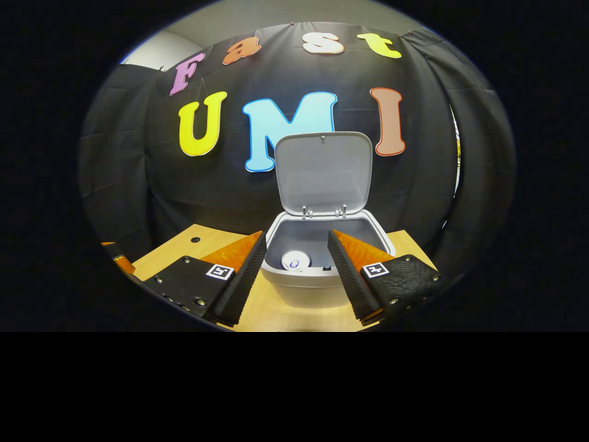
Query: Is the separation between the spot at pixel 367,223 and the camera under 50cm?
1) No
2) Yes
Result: 2)
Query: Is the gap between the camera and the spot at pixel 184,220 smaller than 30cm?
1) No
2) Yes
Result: 1)
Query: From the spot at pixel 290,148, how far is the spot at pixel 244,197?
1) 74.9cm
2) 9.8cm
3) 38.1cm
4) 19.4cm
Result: 3)
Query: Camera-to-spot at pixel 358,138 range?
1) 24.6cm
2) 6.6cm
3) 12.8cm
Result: 1)
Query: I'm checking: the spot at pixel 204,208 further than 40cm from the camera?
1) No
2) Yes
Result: 2)
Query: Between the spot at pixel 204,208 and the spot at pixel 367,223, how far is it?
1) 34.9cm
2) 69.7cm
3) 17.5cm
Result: 2)
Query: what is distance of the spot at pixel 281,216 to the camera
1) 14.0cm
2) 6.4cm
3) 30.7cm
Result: 3)
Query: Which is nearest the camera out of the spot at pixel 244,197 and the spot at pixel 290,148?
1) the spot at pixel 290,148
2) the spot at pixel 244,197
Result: 1)
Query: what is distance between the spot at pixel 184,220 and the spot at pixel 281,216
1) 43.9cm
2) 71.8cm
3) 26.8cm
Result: 2)
